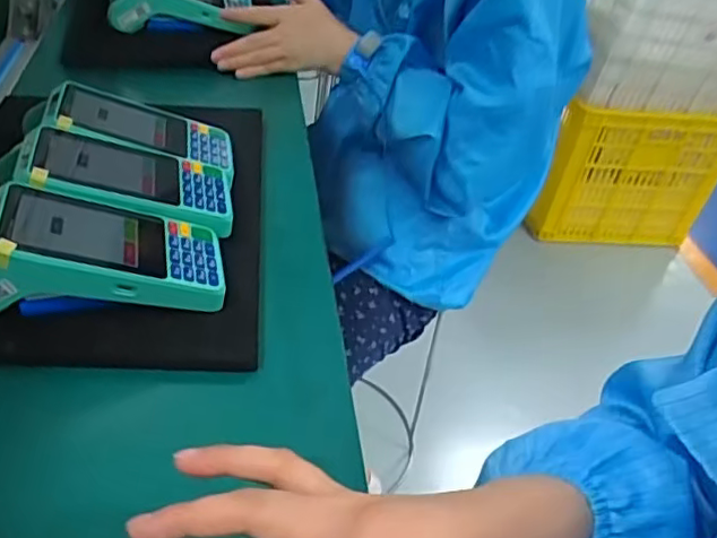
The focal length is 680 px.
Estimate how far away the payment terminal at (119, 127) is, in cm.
55.3
